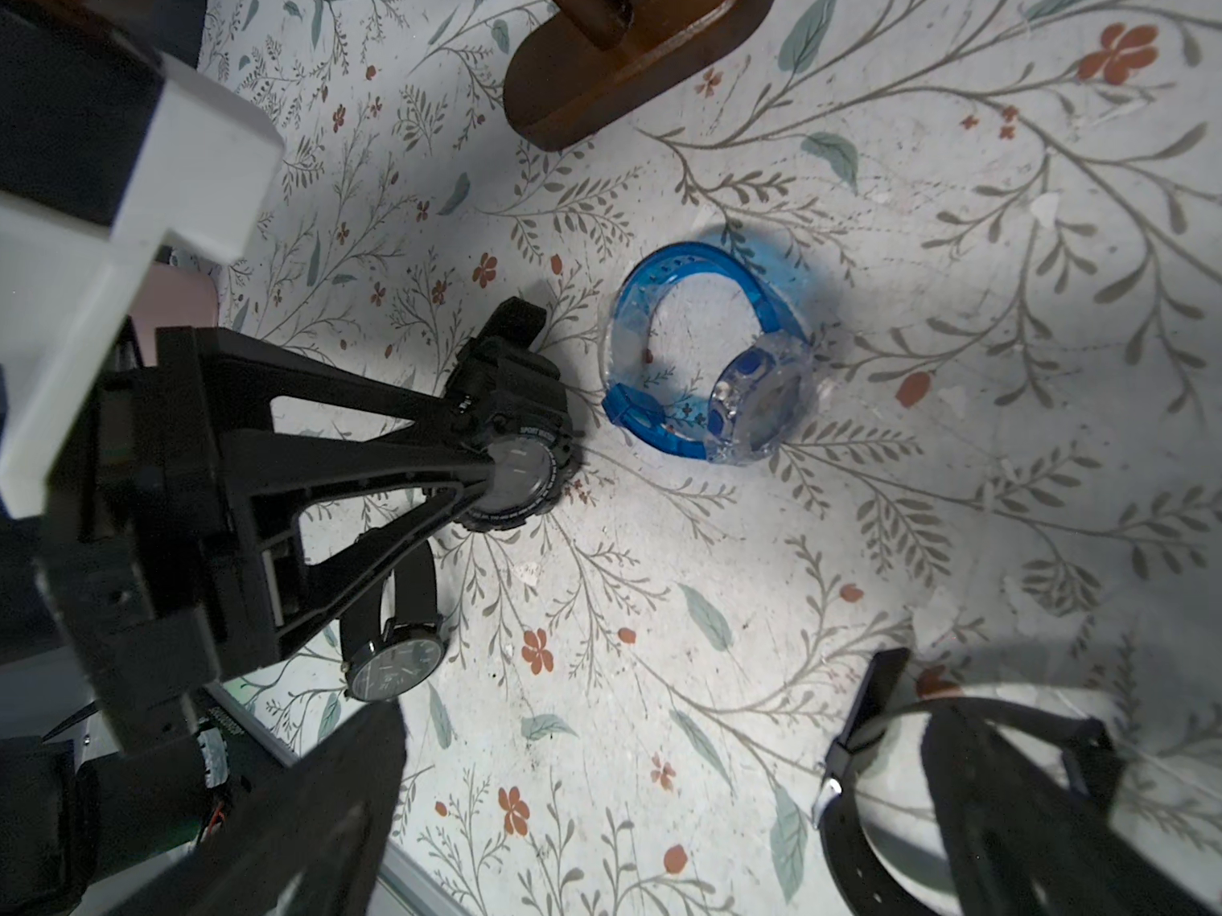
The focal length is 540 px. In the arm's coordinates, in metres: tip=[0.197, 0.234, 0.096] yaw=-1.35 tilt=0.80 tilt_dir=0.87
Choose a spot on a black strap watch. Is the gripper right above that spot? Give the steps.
Black strap watch: at (868, 788)
Going straight down, the gripper lands at: (823, 636)
Gap right in the picture ≈ 0.012 m
Gap up in the picture ≈ -0.039 m
Picture right, in the arm's axes = (cos(yaw), sin(yaw)) = (cos(-1.35), sin(-1.35)) = (0.219, -0.976)
Picture up, in the arm's axes = (-sin(yaw), cos(yaw)) = (0.976, 0.219)
Move = gap right × picture right + gap up × picture up = 0.012 × (0.219, -0.976) + (-0.039) × (0.976, 0.219) = (-0.035, -0.020) m
Goal = tip + move = (0.197, 0.234) + (-0.035, -0.020) = (0.162, 0.214) m
Length of the move = √((-0.035)² + (-0.020)²) = 0.040 m
Lined up (within 0.02 m)? 0.040 ≥ 0.02, so no
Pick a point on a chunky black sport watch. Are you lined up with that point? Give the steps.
Chunky black sport watch: at (516, 451)
Going straight down, the gripper lands at: (823, 636)
Gap right in the picture ≈ -0.101 m
Gap up in the picture ≈ 0.056 m
Picture right, in the arm's axes = (cos(yaw), sin(yaw)) = (cos(-1.35), sin(-1.35)) = (0.219, -0.976)
Picture up, in the arm's axes = (-sin(yaw), cos(yaw)) = (0.976, 0.219)
Move = gap right × picture right + gap up × picture up = -0.101 × (0.219, -0.976) + 0.056 × (0.976, 0.219) = (0.033, 0.111) m
Goal = tip + move = (0.197, 0.234) + (0.033, 0.111) = (0.230, 0.345) m
Length of the move = √(0.033² + 0.111²) = 0.116 m
Lined up (within 0.02 m)? 0.116 ≥ 0.02, so no
